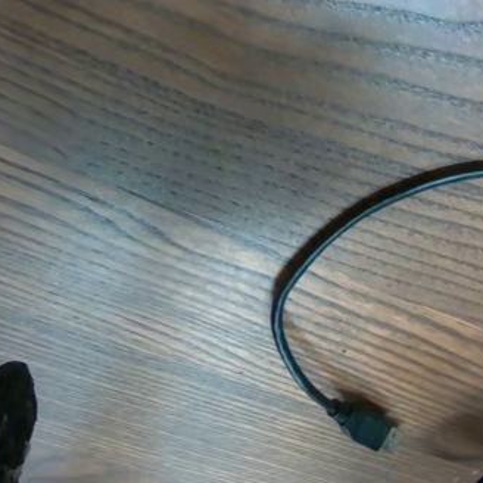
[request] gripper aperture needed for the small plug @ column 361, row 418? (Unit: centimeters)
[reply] About 1.8 cm across.
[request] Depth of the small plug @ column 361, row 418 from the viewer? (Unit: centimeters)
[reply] Roughly 21.9 cm.
